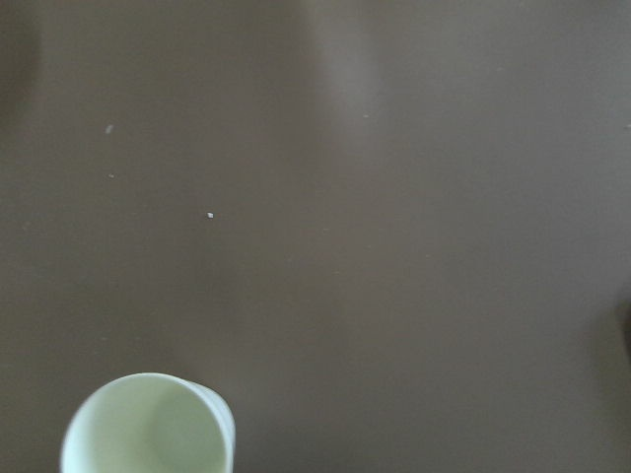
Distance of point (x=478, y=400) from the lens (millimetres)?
297 millimetres

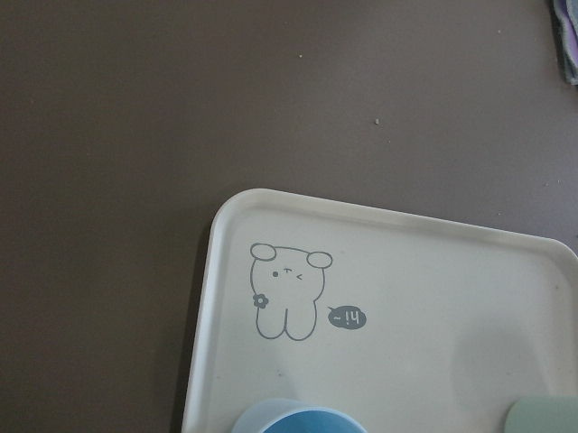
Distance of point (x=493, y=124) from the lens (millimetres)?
372 millimetres

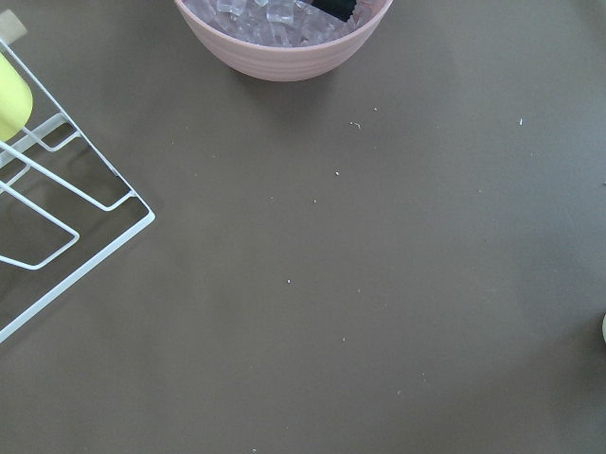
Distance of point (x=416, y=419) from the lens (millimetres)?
348 millimetres

